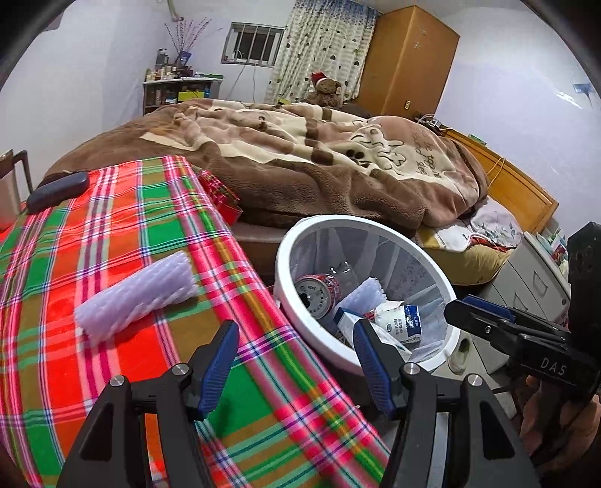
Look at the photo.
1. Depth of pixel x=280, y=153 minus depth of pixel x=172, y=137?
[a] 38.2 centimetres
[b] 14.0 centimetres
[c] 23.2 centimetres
b
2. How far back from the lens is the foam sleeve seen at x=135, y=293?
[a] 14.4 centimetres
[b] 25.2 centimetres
a
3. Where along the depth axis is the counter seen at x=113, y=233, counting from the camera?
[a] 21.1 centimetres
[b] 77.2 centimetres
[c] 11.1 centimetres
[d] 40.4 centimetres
a
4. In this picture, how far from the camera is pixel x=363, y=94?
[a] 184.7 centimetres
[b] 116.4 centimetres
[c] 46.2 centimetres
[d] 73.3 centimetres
a
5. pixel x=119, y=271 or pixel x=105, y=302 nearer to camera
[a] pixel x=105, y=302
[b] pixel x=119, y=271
a
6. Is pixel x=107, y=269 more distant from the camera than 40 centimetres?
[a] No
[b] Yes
a
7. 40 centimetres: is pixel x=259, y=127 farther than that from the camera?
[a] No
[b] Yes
b
